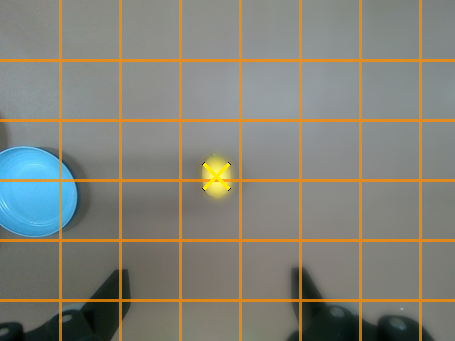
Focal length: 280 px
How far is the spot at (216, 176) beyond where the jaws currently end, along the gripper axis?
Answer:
Around 38.8 cm
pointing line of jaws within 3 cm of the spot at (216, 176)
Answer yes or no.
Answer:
Yes
